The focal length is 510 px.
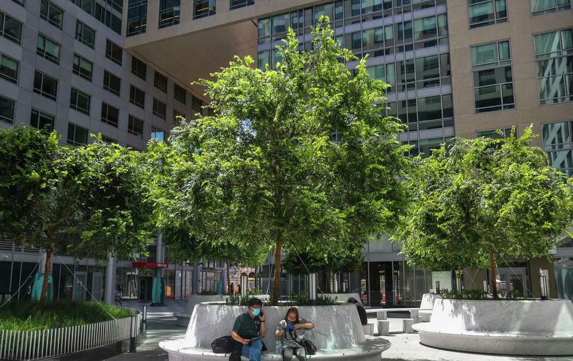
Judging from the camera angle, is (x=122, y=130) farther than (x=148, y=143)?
Yes

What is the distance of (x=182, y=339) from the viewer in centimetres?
1218

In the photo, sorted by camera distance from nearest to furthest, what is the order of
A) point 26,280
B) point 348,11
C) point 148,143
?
point 148,143 → point 26,280 → point 348,11

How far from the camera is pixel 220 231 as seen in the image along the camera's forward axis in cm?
1262

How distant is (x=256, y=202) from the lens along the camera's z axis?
1094 centimetres

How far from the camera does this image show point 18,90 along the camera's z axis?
3339 centimetres

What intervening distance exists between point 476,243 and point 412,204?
3000 mm

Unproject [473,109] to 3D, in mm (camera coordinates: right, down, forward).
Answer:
(12487, -4760, 34402)

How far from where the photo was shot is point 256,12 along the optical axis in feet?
135

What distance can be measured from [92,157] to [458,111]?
26.9 meters

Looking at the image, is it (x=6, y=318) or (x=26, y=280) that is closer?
(x=6, y=318)

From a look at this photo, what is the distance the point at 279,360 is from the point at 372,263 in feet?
91.7

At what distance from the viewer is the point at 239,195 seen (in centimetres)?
1104

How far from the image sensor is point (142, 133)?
4712 cm

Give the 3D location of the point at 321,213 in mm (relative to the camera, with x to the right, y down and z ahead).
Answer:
(730, 695, 10809)

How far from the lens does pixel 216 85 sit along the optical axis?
12.3m

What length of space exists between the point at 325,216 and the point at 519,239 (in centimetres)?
758

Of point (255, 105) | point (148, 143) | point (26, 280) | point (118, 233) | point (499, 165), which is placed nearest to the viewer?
point (255, 105)

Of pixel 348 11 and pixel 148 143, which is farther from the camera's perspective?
pixel 348 11

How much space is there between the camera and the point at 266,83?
11718 mm

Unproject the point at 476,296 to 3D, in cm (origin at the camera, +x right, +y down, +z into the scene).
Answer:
(600, 368, 1615)

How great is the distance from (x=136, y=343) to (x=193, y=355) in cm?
603

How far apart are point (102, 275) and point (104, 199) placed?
103 ft
